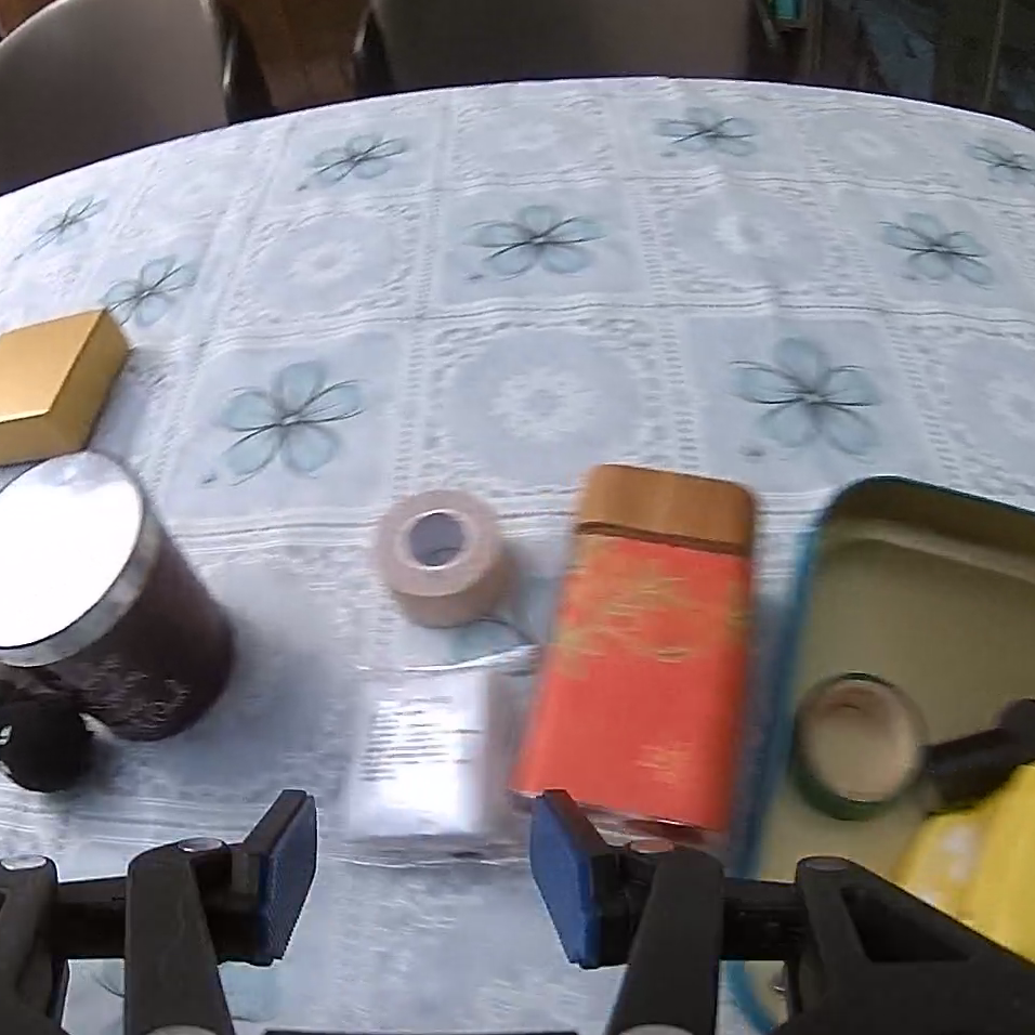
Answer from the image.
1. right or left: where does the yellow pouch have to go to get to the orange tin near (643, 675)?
Left.
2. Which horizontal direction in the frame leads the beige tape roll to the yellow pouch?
Right.
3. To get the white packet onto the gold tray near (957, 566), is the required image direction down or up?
Up.
